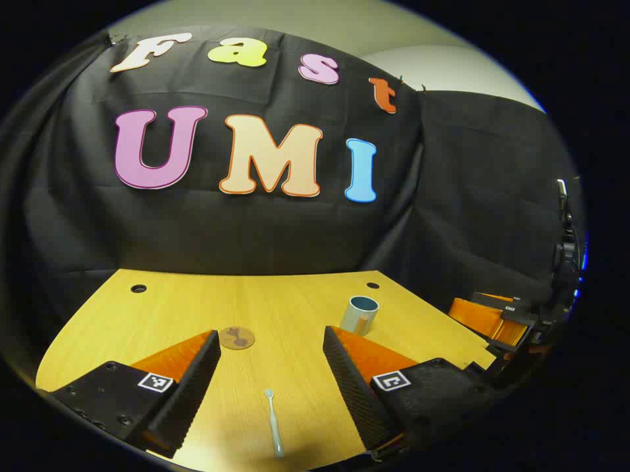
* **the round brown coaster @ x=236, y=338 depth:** 38.4 cm
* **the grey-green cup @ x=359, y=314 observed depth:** 42.2 cm
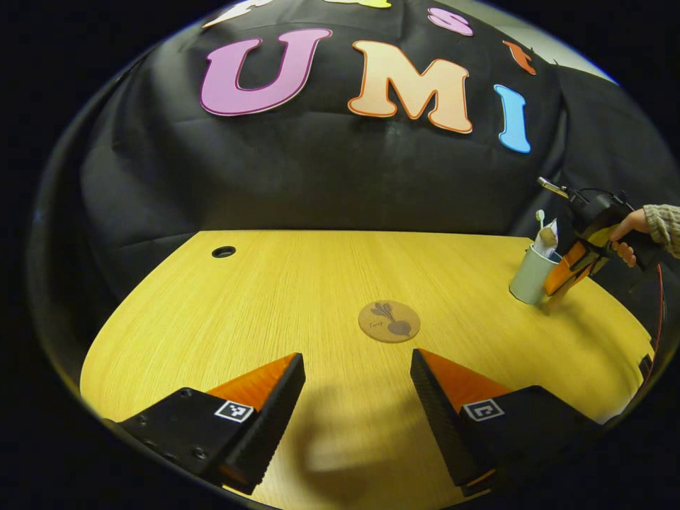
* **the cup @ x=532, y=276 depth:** 28.9 cm
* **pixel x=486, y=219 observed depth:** 59.6 cm
